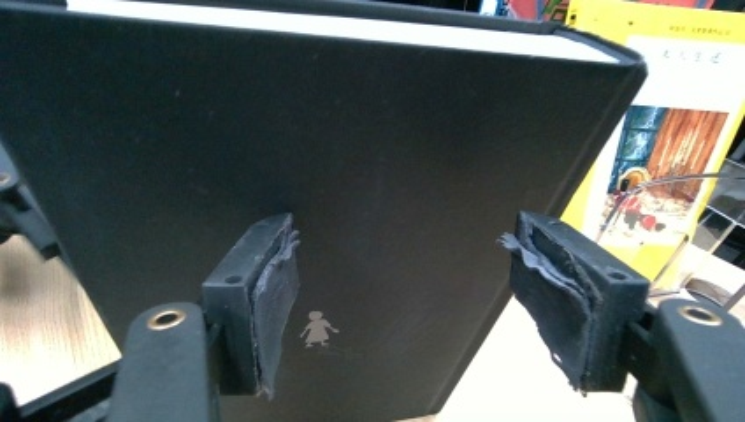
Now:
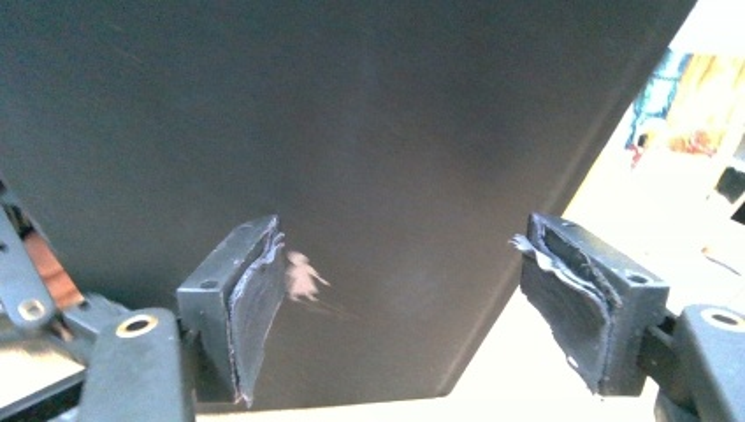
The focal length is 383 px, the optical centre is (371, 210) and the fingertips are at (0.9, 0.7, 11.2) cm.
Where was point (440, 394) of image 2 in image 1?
[431, 412]
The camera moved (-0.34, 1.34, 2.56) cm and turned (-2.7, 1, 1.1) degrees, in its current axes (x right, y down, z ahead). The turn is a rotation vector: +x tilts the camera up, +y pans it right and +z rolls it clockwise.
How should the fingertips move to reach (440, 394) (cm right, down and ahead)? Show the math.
Same point in image 1: (431, 412)
Lens distortion: small
Without the rotation = (431, 412) rotated by (2.7, -1, -1.1) degrees = (426, 388)
Disparity in x = 426 - 440 = -14 px
Pixels from centre = 426 - 371 = 55 px
Depth = (focal length × move right - pixels from centre × move ahead) / disparity = (383 × (-0.34) - 55 × 2.56) / (-14) = (-130.22 - 140.8) / (-14) = -271.02 / (-14) = 19.4 cm
Right of the camera = (x - centre x) × depth / focal length = (440 - 371) × 19.4 / 383 = 3.5 cm
Down from the camera = (y - centre y) × depth / focal length = (394 - 210) × 19.4 / 383 = 9.3 cm
Offset = (right, down, depth) - fingertips = (3.5, 9.3, 19.4) - (0.9, 0.7, 11.2) = (2.6, 8.6, 8.2) cm
Between the fingers? no
